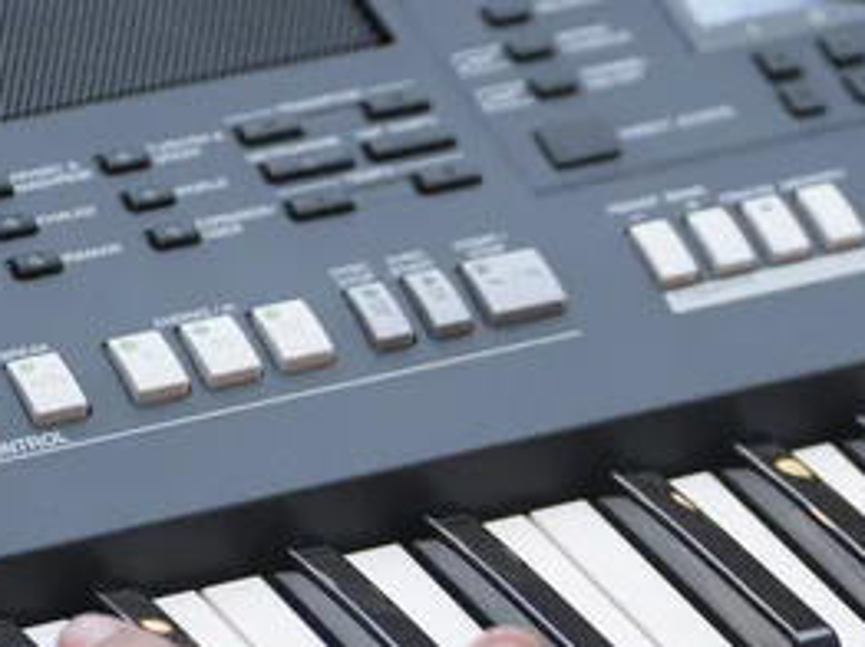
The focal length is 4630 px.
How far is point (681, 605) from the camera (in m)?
0.978
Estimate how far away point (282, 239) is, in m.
1.012
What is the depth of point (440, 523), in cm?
99.9
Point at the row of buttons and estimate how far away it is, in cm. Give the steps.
Position in the image: (737, 242)
Edge pixels: (638, 255), (856, 216)
Size in the image = √((856 − 638)² + (255 − 216)²) = 221 px
Actual size ≈ 5.0 cm
Distance = focal length × actual size ÷ size in the image = 4630 × 5.0 ÷ 221 = 104.8 cm
